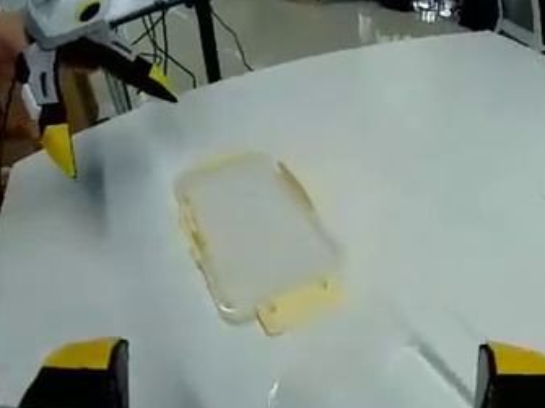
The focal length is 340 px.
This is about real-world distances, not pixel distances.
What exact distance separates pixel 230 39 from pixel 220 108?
3050 millimetres

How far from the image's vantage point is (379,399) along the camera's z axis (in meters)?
0.184

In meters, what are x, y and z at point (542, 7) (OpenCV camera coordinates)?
(1.448, -1.048, 1.181)

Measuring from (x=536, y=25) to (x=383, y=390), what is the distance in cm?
197.7

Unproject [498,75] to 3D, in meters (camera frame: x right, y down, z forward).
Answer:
(0.437, -0.245, 0.524)

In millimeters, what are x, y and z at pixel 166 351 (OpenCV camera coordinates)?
(-77, 107, 222)

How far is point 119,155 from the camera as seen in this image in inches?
16.13

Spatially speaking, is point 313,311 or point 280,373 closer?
point 280,373

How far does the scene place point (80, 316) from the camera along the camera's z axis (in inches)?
9.59

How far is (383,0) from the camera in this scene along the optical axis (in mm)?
4024

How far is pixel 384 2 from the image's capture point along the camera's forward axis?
4.015 m

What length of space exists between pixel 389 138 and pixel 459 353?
0.263 meters

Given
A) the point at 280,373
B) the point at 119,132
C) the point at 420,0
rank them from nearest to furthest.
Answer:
the point at 280,373, the point at 119,132, the point at 420,0

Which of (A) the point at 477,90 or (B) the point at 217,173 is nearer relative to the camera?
(B) the point at 217,173

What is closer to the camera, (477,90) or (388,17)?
(477,90)

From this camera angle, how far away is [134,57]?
321 mm

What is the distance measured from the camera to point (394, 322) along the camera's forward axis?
0.731 feet

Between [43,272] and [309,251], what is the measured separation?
258mm

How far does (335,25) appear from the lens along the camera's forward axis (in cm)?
327.1

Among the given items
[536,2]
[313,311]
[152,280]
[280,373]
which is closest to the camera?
[280,373]

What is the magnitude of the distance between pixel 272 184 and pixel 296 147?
0.230 ft

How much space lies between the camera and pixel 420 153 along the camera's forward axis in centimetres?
35.9

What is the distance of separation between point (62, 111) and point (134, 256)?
0.145 metres
